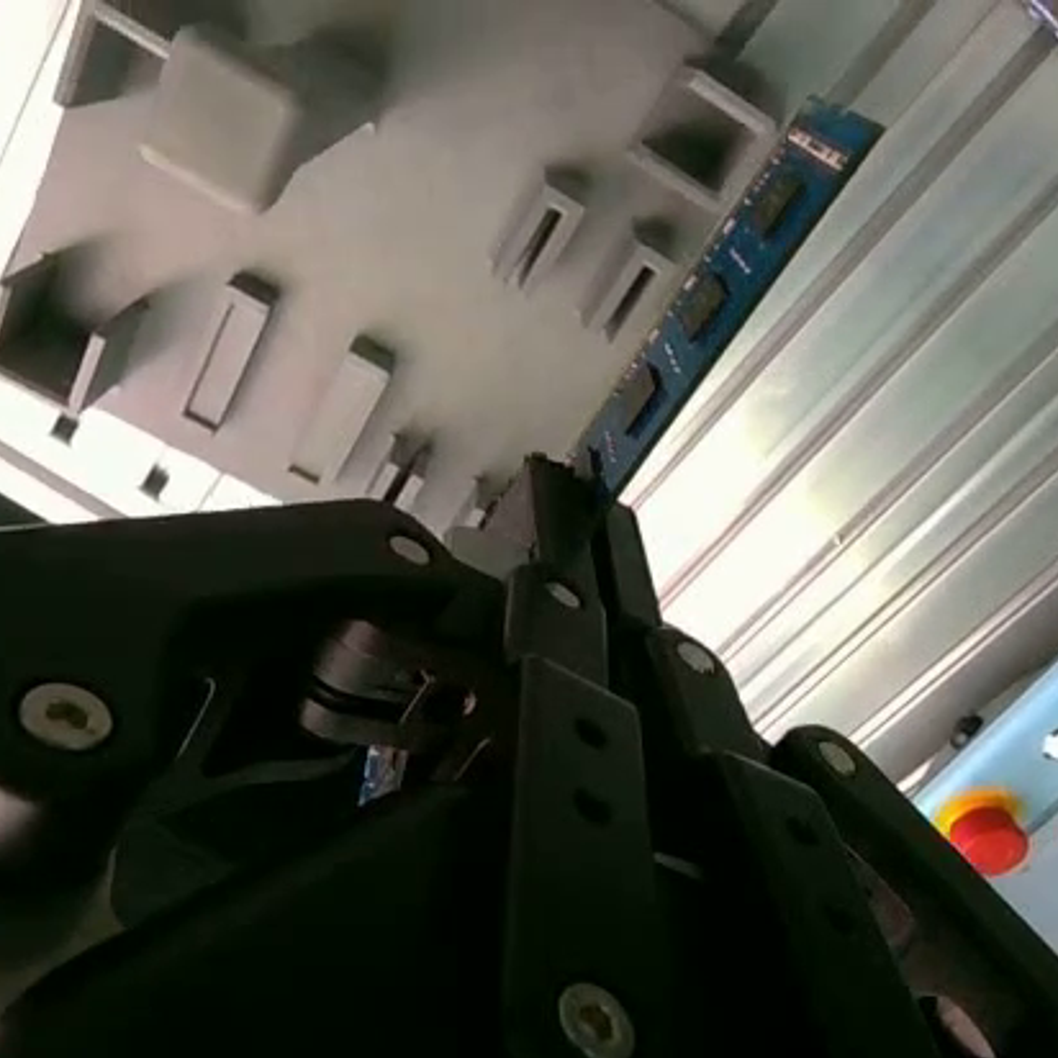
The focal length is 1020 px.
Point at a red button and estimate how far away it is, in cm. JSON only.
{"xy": [987, 835], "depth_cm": 40.8}
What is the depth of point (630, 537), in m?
0.15
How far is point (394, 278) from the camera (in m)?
0.36
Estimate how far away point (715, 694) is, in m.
0.13
